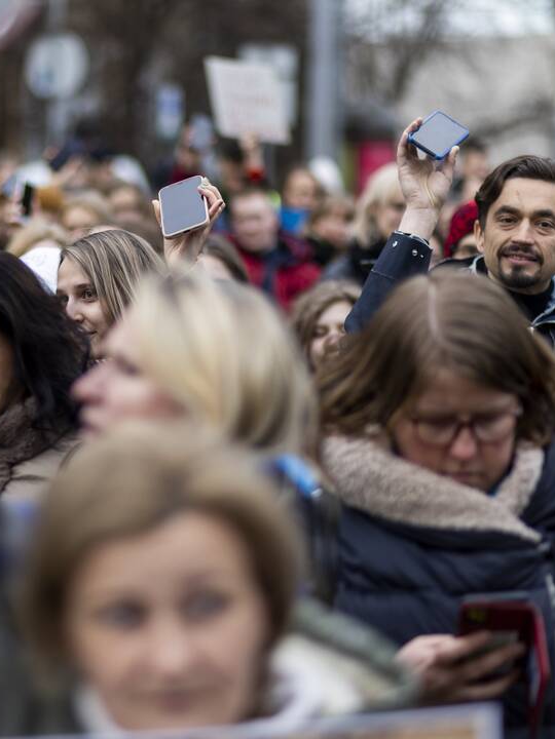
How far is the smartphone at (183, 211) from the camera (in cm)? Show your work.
Edges: (183, 179), (183, 234)
Actual size parallel to the image plane ≈ 15.8 cm
Size in pixels = 234 − 179 = 55 px
Focal length ≈ 1860 px
Depth = focal length × actual size ÷ size in pixels = 1860 × 15.8 ÷ 55 = 534.3 cm
